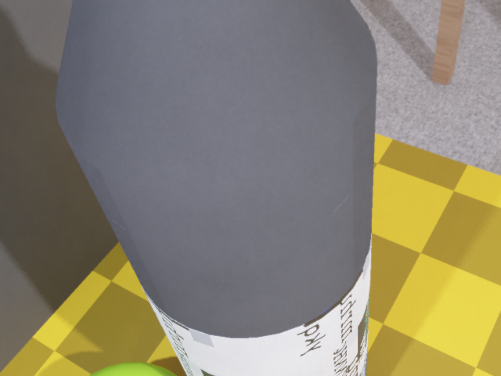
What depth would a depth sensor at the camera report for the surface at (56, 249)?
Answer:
15.0 inches.
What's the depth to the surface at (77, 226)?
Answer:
15.3 inches.
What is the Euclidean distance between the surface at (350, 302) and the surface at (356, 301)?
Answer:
0.3 inches.
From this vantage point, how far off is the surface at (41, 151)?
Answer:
13.4 inches.
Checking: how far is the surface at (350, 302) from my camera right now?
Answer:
8.7 inches.
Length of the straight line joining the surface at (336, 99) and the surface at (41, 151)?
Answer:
9.1 inches.
